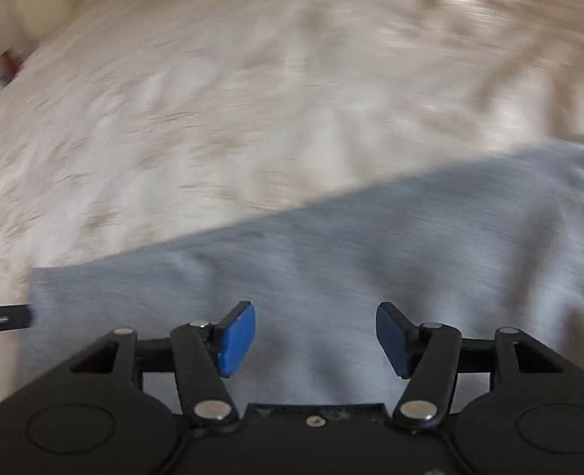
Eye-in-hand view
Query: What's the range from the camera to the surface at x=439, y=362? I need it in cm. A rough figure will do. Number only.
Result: 7
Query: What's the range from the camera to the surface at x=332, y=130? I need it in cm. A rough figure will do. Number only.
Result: 27
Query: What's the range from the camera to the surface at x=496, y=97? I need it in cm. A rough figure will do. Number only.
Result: 23
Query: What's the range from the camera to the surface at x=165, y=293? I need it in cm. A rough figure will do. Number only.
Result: 22
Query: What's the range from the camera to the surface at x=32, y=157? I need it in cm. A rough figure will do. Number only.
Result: 43
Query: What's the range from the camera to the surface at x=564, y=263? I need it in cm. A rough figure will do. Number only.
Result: 14
